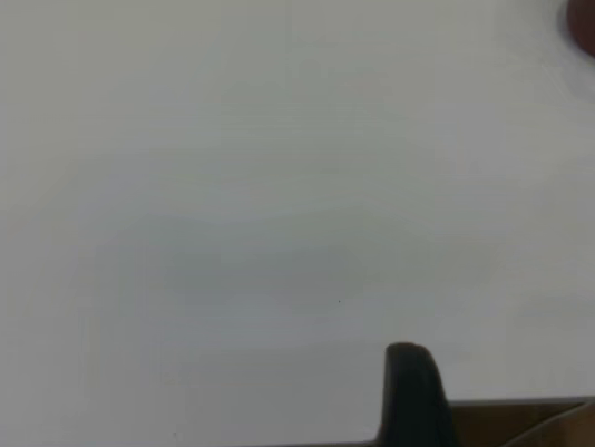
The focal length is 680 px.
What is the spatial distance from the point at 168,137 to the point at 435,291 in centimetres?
23.9

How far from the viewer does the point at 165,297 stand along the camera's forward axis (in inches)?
19.11

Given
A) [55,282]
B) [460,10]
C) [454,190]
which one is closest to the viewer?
[55,282]

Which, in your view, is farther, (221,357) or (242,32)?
(242,32)

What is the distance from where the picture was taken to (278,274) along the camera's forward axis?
49.3 cm

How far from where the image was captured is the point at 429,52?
0.580 metres

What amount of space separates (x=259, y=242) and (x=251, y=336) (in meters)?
0.071

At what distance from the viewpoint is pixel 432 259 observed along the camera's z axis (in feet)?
1.633

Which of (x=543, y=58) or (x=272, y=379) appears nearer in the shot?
(x=272, y=379)

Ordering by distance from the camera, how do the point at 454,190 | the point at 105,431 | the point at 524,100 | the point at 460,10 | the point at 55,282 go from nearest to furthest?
the point at 105,431 < the point at 55,282 < the point at 454,190 < the point at 524,100 < the point at 460,10

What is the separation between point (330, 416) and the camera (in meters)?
0.450

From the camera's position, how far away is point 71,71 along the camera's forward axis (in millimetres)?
571

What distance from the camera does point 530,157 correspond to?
535mm

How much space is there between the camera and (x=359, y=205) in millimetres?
517

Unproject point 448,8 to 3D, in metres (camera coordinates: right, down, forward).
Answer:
(0.131, -0.187, 0.600)

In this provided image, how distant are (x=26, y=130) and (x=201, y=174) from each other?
0.145 meters

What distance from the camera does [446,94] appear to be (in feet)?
1.841

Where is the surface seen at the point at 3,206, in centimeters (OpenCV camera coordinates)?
(-22.0, -1.2, 51.6)

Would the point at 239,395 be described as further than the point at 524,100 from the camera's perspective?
No

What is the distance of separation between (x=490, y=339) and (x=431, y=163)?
0.473ft

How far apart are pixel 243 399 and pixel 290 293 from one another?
8.1cm

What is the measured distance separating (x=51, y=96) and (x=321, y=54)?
224 millimetres

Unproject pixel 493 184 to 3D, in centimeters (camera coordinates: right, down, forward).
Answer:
(15.0, -3.0, 52.5)
